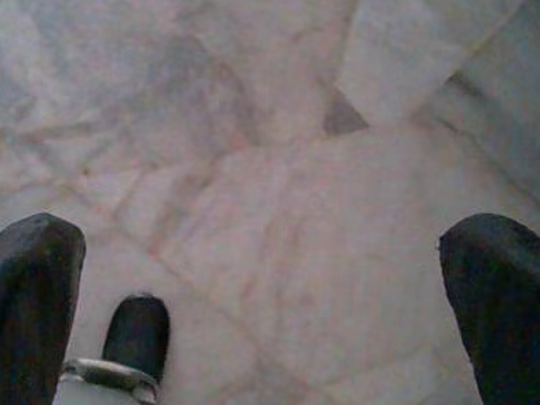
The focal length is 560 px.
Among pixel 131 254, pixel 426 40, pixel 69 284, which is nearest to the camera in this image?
pixel 69 284

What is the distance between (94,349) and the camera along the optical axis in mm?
619

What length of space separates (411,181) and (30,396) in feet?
2.145

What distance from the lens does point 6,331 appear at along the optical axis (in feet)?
0.214

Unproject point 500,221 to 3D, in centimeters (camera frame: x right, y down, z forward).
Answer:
(3.8, 0.3, 9.5)

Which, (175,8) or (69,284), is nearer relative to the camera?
(69,284)

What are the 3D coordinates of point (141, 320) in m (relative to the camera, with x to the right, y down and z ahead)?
(-0.141, 0.129, 0.599)

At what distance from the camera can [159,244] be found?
25.10 inches

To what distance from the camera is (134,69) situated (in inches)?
25.27

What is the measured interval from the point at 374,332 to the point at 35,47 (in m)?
0.519

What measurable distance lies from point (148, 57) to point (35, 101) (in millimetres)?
140

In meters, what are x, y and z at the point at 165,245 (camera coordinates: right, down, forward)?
(-0.121, 0.050, 0.639)

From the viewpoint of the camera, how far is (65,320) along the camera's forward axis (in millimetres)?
90

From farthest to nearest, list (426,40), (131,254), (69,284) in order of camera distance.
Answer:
(426,40) → (131,254) → (69,284)

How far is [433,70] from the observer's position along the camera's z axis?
2.313 ft

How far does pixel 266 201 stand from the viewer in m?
0.661

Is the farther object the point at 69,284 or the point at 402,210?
the point at 402,210

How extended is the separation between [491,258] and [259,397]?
60.7 centimetres

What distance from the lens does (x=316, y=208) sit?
67.1cm

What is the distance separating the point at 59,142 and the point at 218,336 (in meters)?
0.289

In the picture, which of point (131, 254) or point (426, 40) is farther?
point (426, 40)

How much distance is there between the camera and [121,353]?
0.568 metres

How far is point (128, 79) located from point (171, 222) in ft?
0.573
